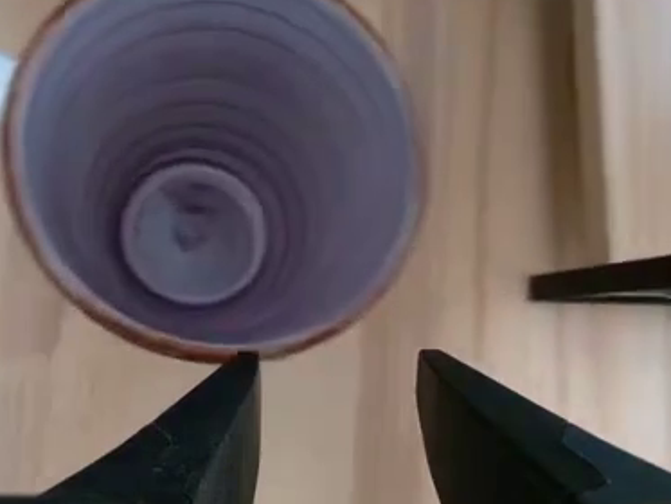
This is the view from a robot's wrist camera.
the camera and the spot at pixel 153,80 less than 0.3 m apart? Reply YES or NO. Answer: YES.
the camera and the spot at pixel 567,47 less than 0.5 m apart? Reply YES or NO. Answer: YES.
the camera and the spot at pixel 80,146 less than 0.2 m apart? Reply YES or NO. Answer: YES.
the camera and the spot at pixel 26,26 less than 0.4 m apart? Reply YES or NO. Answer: YES.
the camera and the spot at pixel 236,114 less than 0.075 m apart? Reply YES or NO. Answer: NO.
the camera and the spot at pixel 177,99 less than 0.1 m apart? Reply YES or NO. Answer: NO.
